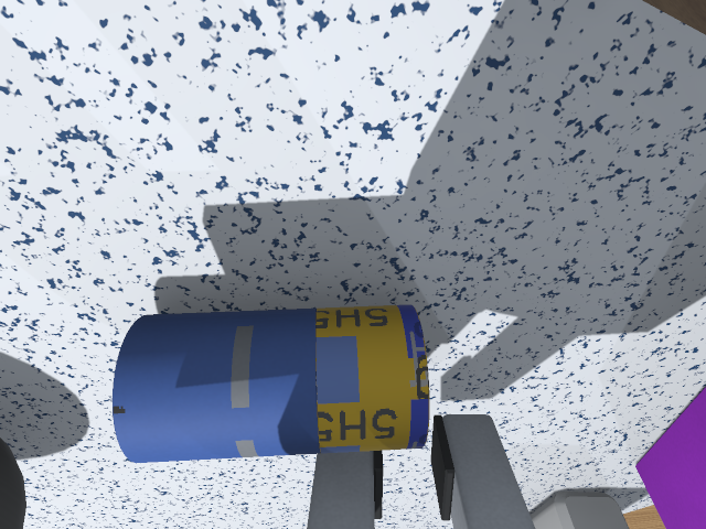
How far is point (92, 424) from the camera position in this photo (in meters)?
0.118

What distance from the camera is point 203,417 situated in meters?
0.072

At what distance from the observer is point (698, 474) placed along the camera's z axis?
126 mm

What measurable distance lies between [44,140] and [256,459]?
0.106 meters

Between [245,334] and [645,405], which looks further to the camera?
[645,405]

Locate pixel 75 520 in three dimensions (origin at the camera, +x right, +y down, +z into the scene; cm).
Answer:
(-9.9, 9.2, 16.4)

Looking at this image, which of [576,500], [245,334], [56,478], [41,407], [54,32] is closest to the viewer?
[54,32]

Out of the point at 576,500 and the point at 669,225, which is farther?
the point at 576,500

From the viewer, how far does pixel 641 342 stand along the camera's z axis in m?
0.106

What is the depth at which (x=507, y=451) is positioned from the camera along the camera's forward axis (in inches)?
5.65

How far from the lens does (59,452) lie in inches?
5.02

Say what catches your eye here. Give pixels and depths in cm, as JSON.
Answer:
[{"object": "battery", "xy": [271, 384], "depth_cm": 7.2}]

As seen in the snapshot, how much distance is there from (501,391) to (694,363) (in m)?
0.047

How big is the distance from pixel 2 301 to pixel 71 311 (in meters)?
0.011

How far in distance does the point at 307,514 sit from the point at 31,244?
0.465 ft

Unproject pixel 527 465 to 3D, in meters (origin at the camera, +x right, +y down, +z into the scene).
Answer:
(0.058, 0.067, 0.152)

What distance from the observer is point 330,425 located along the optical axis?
0.073 meters

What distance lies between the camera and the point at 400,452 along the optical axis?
0.140 metres
